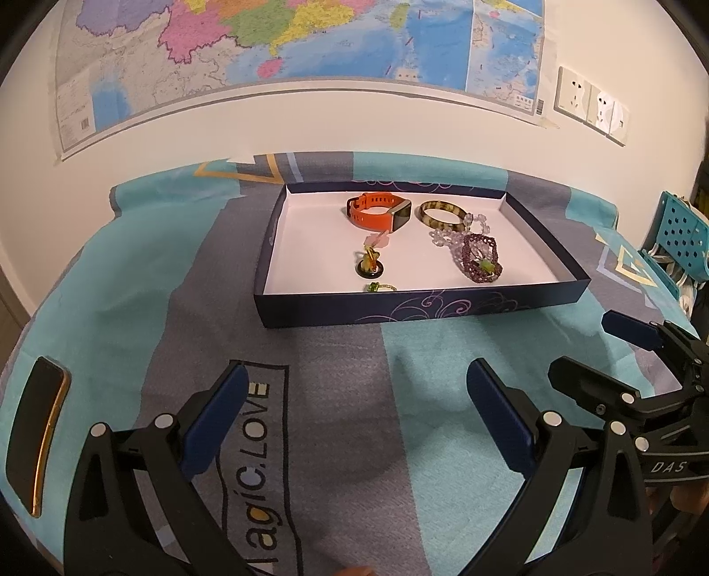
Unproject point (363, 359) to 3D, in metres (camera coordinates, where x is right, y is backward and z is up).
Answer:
(0.004, -0.170, -0.047)

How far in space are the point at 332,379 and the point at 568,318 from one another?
0.218m

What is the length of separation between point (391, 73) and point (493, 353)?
35.9cm

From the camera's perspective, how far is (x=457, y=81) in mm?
291

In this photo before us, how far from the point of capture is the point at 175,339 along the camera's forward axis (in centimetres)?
16.5

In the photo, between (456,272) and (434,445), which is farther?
(456,272)

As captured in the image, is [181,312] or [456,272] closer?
[181,312]

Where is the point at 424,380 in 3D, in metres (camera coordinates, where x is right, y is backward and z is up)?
(0.042, -0.159, -0.059)

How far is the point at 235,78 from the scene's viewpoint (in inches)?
10.55

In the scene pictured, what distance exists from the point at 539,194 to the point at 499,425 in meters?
0.475

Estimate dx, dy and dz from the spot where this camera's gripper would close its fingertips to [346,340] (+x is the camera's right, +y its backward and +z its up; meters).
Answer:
(-0.006, -0.049, -0.001)

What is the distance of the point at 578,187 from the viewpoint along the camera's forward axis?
39.2 centimetres

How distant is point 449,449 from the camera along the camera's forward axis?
0.413 feet

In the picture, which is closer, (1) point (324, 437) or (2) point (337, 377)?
(1) point (324, 437)

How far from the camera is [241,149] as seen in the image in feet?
1.120

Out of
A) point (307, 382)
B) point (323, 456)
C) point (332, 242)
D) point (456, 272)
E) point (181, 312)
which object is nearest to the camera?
point (323, 456)

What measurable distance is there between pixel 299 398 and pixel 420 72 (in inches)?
15.92

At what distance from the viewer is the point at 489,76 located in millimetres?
280

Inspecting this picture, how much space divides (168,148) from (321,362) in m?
0.413

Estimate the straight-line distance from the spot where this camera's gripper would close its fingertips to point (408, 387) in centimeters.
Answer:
4.9

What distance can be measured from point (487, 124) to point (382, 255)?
0.981 ft

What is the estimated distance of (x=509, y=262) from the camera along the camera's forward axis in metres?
0.252

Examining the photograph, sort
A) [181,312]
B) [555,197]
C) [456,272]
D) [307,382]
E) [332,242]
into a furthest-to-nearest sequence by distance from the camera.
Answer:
[555,197] → [332,242] → [456,272] → [181,312] → [307,382]

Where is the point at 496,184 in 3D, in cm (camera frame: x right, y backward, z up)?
(22.8, -38.0, 16.4)

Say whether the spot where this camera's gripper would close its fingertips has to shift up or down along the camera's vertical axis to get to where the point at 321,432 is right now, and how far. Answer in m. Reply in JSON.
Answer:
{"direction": "down", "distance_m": 0.045}

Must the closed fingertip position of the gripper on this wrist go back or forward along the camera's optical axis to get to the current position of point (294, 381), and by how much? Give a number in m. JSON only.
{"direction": "forward", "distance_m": 0.025}

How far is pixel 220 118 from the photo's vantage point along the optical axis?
304mm
